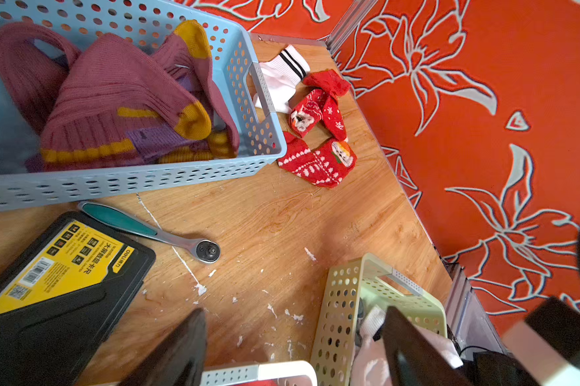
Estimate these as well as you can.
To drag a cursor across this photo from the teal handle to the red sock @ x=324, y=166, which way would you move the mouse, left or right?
Right.
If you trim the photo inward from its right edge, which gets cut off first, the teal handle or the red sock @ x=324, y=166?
The red sock.
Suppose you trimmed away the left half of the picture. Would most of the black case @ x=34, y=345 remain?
No.
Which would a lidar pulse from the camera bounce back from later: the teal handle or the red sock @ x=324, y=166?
The red sock.
